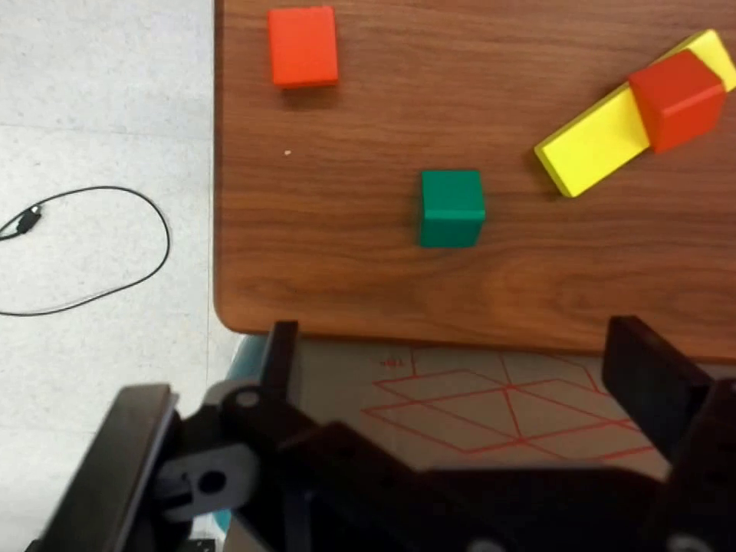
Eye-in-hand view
the green block at (x=453, y=204) aperture needed: 2.9 cm
depth reading for the green block at (x=453, y=204): 26.6 cm
lens-to-orange block at (x=300, y=25) distance: 23.7 cm
